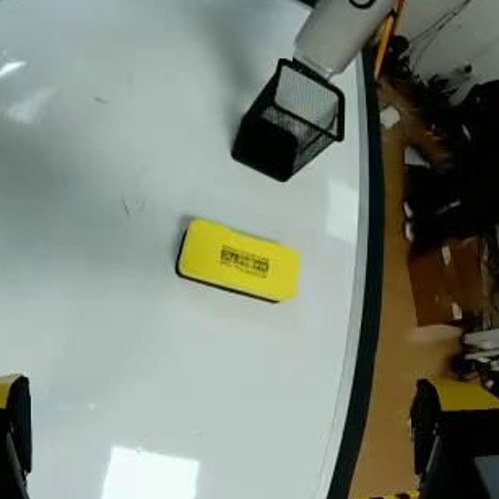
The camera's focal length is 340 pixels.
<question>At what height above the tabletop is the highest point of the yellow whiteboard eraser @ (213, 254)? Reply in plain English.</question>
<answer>It reaches 2.4 centimeters.</answer>
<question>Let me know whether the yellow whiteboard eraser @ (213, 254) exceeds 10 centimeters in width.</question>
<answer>no</answer>
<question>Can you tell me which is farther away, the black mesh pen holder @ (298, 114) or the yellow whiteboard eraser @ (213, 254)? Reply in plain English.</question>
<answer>That's the black mesh pen holder.</answer>
